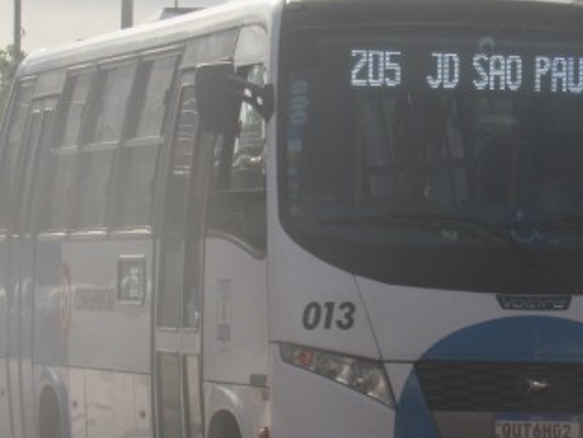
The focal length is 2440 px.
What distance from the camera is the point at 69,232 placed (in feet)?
48.9

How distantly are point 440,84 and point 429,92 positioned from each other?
7cm

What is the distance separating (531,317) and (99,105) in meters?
4.40

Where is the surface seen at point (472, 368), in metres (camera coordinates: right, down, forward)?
(0.82, 0.67, 11.00)

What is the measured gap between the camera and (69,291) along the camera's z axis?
48.4 feet

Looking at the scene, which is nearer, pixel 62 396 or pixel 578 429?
pixel 578 429

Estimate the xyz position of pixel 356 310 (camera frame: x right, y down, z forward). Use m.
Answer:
(0.30, 0.41, 11.05)

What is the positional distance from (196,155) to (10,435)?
425 centimetres

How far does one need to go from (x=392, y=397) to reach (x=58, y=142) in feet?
16.2

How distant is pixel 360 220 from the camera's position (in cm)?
1120

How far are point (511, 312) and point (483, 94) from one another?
1.12 metres

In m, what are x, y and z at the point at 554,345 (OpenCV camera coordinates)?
(1.19, 0.58, 11.05)

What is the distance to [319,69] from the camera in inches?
454

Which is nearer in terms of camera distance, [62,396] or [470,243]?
[470,243]

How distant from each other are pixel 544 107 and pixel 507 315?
1109mm

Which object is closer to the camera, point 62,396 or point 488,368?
point 488,368

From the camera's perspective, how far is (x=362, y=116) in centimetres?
1140

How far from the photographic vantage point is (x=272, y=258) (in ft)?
36.9

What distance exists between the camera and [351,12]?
1166 centimetres

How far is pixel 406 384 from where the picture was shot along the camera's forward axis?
10979mm

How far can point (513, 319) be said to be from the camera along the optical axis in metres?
11.0
